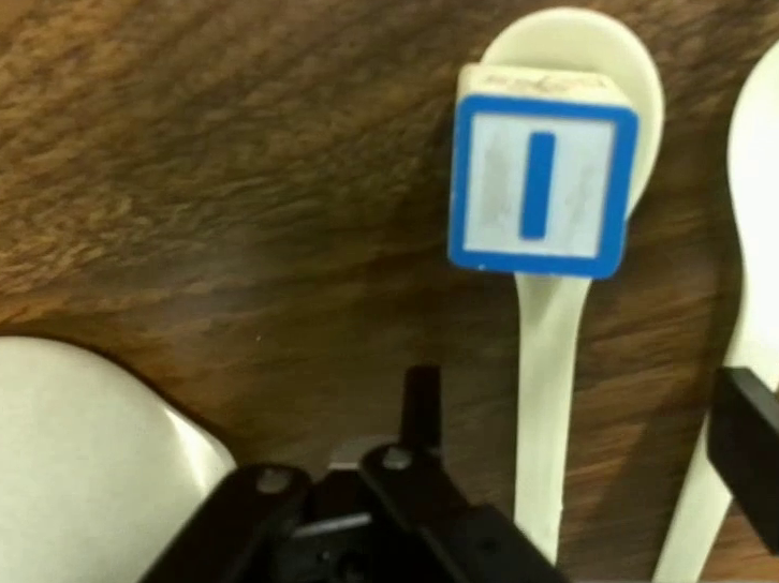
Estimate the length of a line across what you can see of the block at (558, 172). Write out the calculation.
Real span ≈ 2.8 cm
Edge pixels: (453, 165), (630, 178)
Span in pixels = √((630 − 453)² + (178 − 165)²) = 177 px
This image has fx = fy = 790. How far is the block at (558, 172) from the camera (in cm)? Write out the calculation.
Depth = focal length × real span ÷ span in pixels = 790 × 2.8 ÷ 177 = 12.5 cm
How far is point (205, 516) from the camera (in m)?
0.11
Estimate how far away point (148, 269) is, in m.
0.18
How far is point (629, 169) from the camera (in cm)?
12.3
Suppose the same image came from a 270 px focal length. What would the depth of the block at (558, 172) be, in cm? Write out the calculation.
Depth = focal length × real span ÷ span in pixels = 270 × 2.8 ÷ 177 = 4.3 cm
